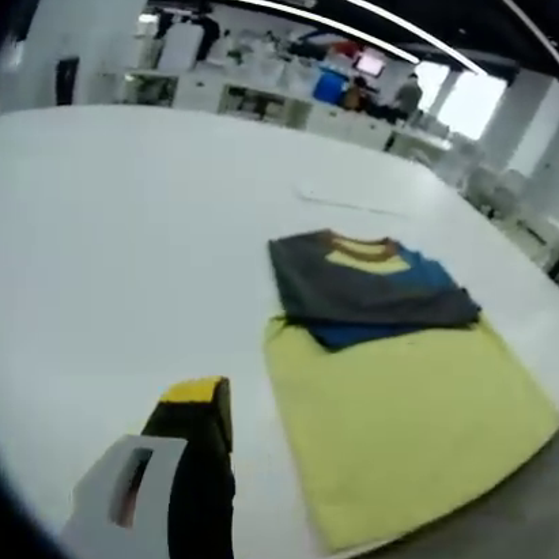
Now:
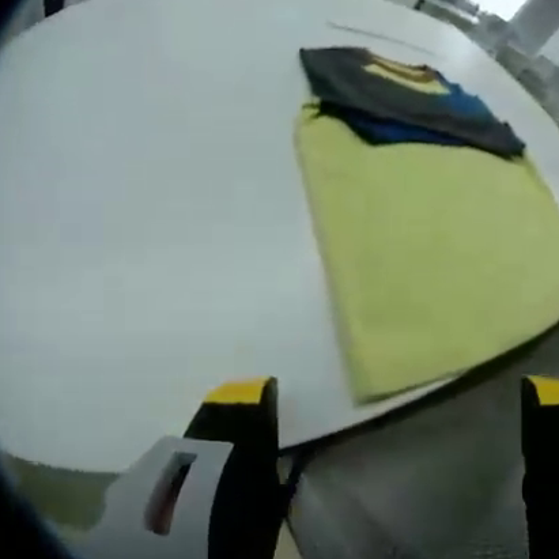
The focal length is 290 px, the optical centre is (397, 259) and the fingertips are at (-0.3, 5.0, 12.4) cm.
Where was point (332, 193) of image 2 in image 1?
[298, 407]
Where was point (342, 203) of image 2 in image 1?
[306, 414]
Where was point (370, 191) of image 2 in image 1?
[329, 400]
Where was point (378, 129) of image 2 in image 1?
[337, 335]
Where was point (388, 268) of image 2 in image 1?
[347, 463]
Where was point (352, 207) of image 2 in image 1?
[315, 417]
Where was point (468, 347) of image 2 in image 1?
[420, 510]
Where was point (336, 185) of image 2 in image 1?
[301, 399]
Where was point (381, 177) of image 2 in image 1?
[341, 385]
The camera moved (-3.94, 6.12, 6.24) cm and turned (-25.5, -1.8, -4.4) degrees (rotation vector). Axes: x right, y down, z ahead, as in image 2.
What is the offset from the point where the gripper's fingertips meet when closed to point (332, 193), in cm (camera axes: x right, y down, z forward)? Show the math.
In image 1: (298, 407)
Lens distortion: too large to triangulate
Depth ≈ 19.4 cm
Right of the camera ≈ -4.5 cm
Down from the camera ≈ -4.6 cm
Offset = (right, down, depth) - fingertips = (-4.5, -4.6, 19.4) - (-0.3, 5.0, 12.4) = (-4.2, -9.6, 7.0) cm
Would the fingertips close on that exact spot? no
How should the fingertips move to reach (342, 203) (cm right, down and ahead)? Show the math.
In image 1: (306, 414)
Lens distortion: too large to triangulate
Depth ≈ 19.3 cm
Right of the camera ≈ -3.8 cm
Down from the camera ≈ -3.9 cm
Offset = (right, down, depth) - fingertips = (-3.8, -3.9, 19.3) - (-0.3, 5.0, 12.4) = (-3.5, -8.9, 6.9) cm
Would the fingertips close on that exact spot? no
